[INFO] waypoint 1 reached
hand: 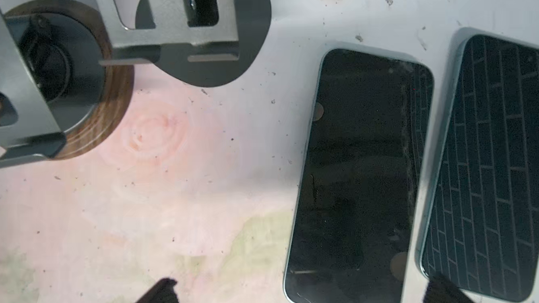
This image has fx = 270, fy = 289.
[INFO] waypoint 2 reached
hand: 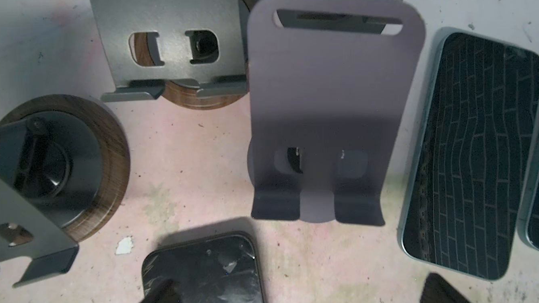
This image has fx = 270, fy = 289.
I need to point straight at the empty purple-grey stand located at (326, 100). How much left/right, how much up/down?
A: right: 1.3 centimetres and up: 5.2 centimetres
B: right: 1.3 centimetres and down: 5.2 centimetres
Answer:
A
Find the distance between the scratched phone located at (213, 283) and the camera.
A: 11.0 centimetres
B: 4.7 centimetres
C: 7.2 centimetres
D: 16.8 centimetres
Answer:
D
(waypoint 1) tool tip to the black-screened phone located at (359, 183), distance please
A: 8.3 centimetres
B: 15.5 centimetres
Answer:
A
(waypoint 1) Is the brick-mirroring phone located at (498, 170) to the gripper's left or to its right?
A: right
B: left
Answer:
A
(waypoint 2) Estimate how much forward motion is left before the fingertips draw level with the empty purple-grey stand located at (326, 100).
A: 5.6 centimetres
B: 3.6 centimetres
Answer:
B
